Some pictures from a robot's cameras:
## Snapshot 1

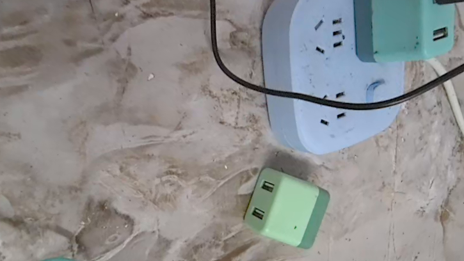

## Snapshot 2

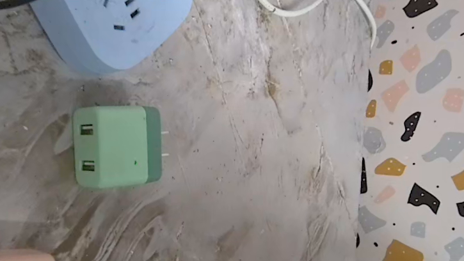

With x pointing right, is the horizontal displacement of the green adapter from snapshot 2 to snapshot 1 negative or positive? Positive.
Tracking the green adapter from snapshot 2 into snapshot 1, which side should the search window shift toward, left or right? Right.
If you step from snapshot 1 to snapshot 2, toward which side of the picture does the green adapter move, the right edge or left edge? Left edge.
